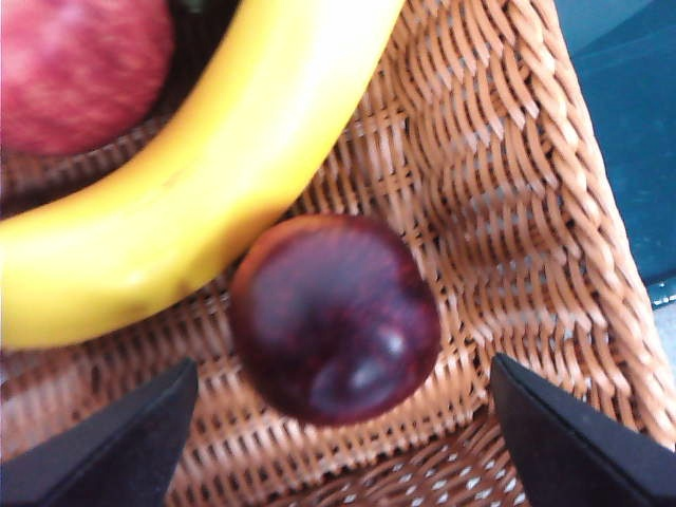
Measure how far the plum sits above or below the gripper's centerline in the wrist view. up 0.017 meters
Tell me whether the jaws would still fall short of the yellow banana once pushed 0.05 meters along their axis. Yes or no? no
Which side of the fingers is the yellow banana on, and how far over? left 0.046 meters
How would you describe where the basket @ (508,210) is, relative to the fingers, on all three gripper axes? right 0.049 meters, then up 0.032 meters, then forward 0.038 meters
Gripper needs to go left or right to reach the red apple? left
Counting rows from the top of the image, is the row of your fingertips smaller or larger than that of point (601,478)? smaller
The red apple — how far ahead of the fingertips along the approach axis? approximately 0.018 meters
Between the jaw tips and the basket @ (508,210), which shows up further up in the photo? the basket @ (508,210)
